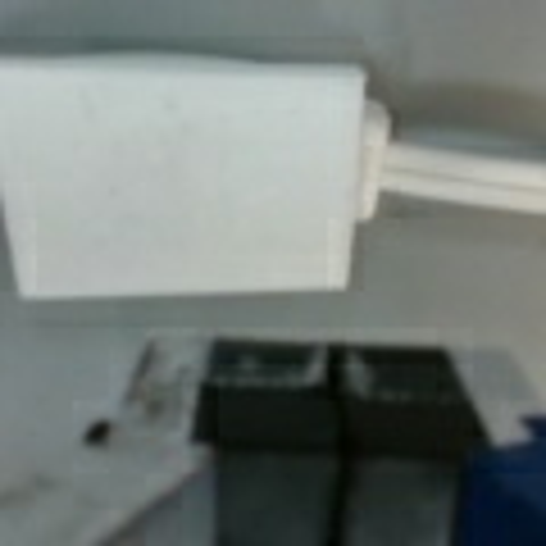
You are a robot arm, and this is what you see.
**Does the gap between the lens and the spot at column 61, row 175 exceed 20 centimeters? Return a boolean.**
False

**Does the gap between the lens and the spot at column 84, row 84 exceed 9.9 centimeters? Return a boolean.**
False

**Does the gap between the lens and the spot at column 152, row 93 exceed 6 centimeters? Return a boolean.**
True

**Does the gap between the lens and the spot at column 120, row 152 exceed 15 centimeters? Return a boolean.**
False

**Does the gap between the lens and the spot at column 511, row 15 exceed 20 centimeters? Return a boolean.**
False

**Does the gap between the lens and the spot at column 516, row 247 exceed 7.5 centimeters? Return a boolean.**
True

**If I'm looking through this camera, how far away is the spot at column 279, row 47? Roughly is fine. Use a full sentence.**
From the viewpoint of this photo, the spot at column 279, row 47 is 10 centimeters away.

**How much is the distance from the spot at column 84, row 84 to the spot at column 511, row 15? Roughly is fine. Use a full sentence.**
The vector from the spot at column 84, row 84 to the spot at column 511, row 15 has a length of 6 centimeters.

